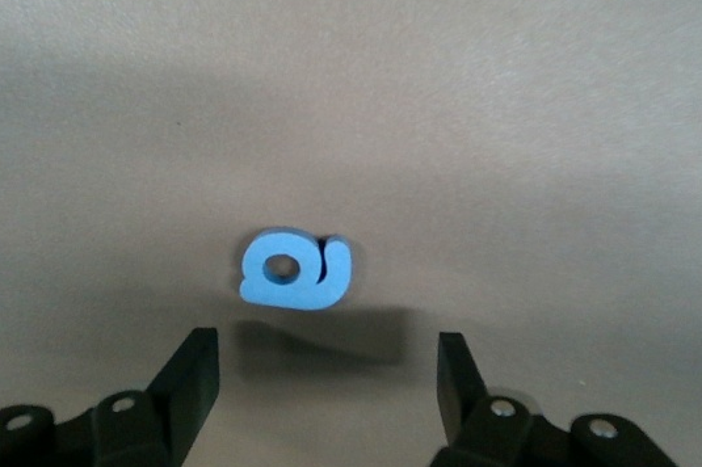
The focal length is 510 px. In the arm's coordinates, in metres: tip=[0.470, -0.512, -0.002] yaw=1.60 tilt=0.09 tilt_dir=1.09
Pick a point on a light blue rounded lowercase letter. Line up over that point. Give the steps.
Light blue rounded lowercase letter: at (319, 284)
Going straight down, the gripper lands at: (327, 362)
Offset right in the image ~ -0.001 m
Offset up in the image ~ 0.030 m
Image right, in the arm's axes = (cos(yaw), sin(yaw)) = (cos(1.60), sin(1.60)) = (-0.029, 1.000)
Image up, in the arm's axes = (-sin(yaw), cos(yaw)) = (-1.000, -0.029)
Move = offset right * image right + offset up * image up = -0.001 * (-0.029, 1.000) + 0.030 * (-1.000, -0.029) = (-0.030, -0.002) m
Target = tip + move = (0.470, -0.512) + (-0.030, -0.002) = (0.440, -0.514) m
Length of the move = sqrt((-0.030)**2 + (-0.002)**2) = 0.030 m
Lined up before the move (within 0.02 m)? 0.030 >= 0.02, so no
